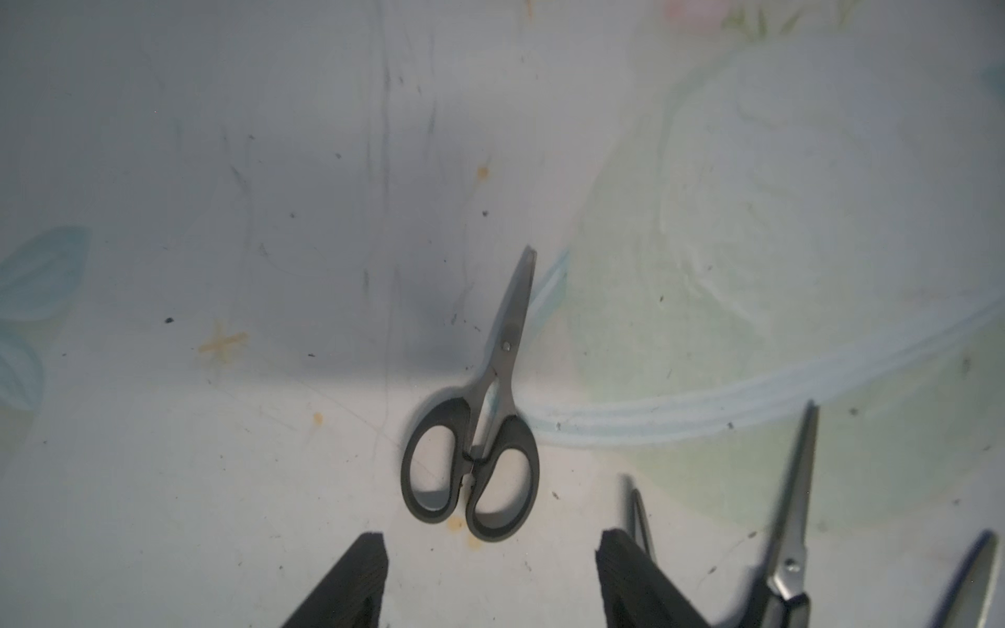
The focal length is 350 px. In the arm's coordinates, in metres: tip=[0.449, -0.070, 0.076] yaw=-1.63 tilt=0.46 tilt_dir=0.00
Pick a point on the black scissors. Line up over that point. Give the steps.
Black scissors: pixel (458, 413)
Spot straight below the gripper: (496, 454)
Gap right in the picture ≈ -0.016 m
Gap up in the picture ≈ 0.017 m
Picture right, in the arm's axes = (cos(yaw), sin(yaw)) = (cos(-1.63), sin(-1.63)) = (-0.059, -0.998)
Picture up, in the arm's axes = (-sin(yaw), cos(yaw)) = (0.998, -0.059)
Move = gap right * picture right + gap up * picture up = -0.016 * (-0.059, -0.998) + 0.017 * (0.998, -0.059) = (0.018, 0.015) m
New position = tip + move = (0.449, -0.070) + (0.018, 0.015) = (0.467, -0.055) m
Length of the move = sqrt(0.018^2 + 0.015^2) = 0.023 m
Lined up before moving (within 0.02 m)? 0.023 >= 0.02, so no
